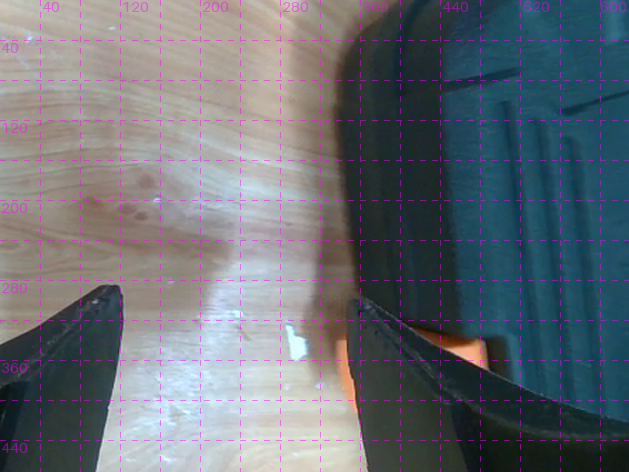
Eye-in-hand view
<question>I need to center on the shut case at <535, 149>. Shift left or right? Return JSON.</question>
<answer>{"result": "right"}</answer>
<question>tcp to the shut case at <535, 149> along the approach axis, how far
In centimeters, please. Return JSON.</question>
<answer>{"result_cm": 3.9}</answer>
